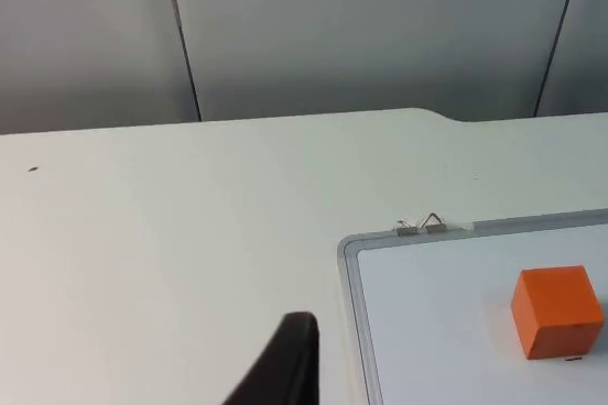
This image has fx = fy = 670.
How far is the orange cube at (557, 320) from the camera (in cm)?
50.8
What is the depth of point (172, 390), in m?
0.508
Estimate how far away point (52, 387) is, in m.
0.509
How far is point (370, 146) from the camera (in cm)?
69.6
